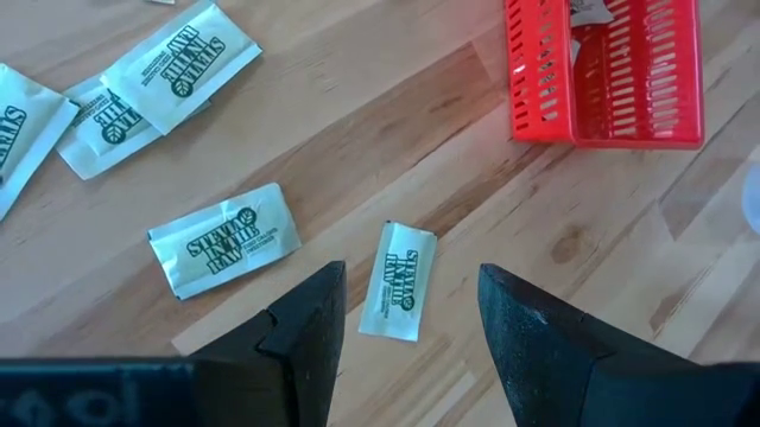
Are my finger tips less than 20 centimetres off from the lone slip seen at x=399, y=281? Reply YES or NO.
YES
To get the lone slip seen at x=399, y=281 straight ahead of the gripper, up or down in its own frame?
down
